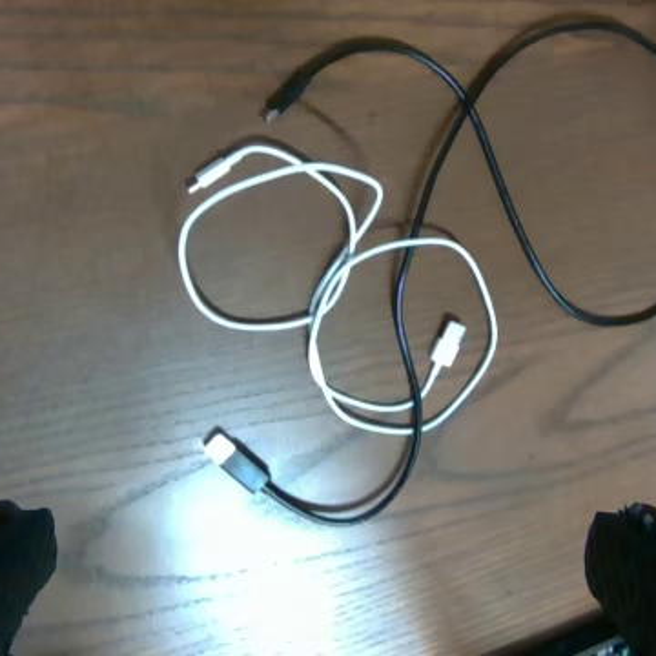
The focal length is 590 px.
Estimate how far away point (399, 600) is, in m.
0.38
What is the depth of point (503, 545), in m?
0.39
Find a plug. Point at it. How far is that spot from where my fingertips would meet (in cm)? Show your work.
Where the fingertips would meet: at (319, 539), depth ≈ 9.5 cm
Plug: at (443, 354), depth ≈ 35.0 cm
Forward = object depth − fingertip depth = 35.0 − 9.5 = 25.5 cm
Right of the fingertips ≈ 7.1 cm
Down from the fingertips ≈ -1.9 cm
Total distance = √(forward² + right² + down²) = √(25.5² + 7.1² + (-1.9)²) = 26.5 cm
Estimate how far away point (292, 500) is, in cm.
34.4
